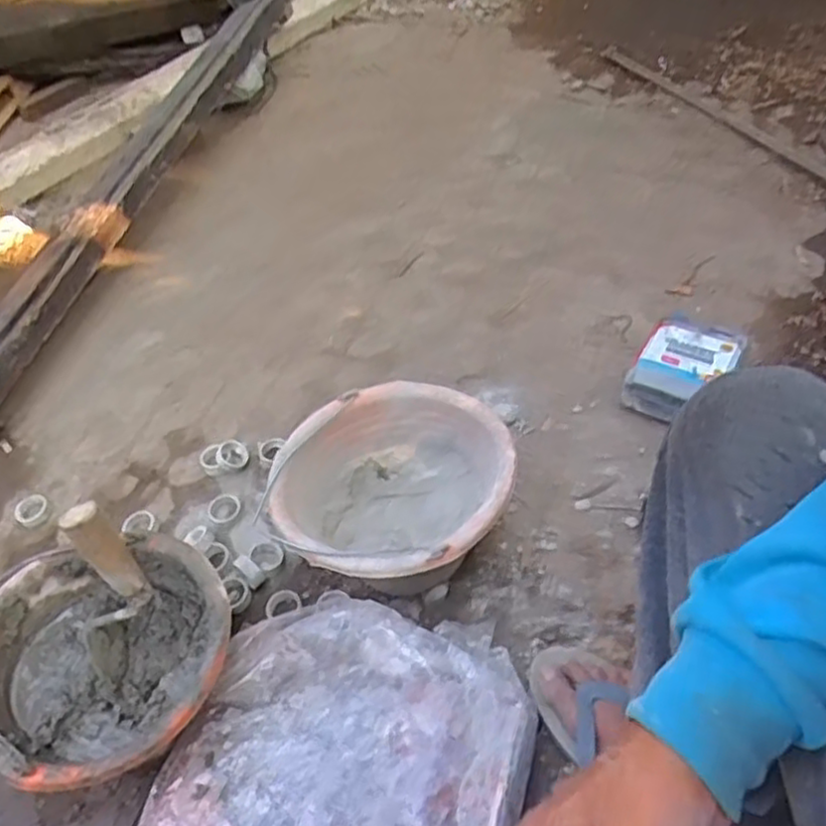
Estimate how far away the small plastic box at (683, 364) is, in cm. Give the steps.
Endpoints: (715, 327), (657, 420)
Real size ≈ 15.4 cm
Apparent size = √((715 − 657)² + (420 − 327)²) = 110 px
Focal length ≈ 720 px
Depth = focal length × real size / apparent size = 720 × 15.4 / 110 = 100.8 cm
